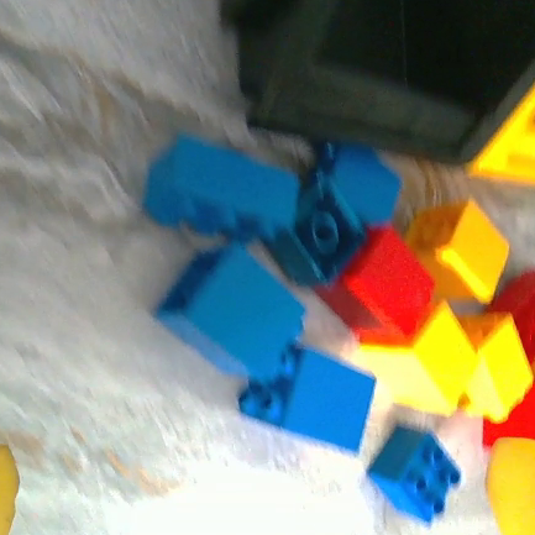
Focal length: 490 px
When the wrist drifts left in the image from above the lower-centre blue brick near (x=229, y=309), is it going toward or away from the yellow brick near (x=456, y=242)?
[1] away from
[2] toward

[1]

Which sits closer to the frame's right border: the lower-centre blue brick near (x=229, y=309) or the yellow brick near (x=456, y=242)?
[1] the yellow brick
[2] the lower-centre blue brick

[1]

